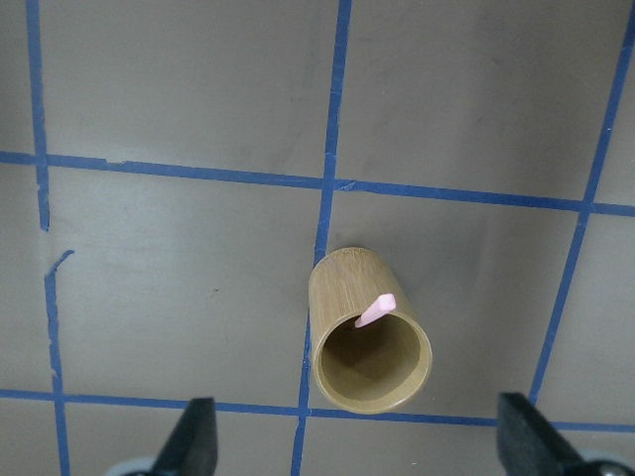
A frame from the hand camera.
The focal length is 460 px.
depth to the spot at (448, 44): 0.376m
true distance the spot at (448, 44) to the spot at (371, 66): 0.066m
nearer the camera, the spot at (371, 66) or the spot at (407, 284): the spot at (371, 66)
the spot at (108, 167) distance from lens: 0.395m
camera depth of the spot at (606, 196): 0.420m
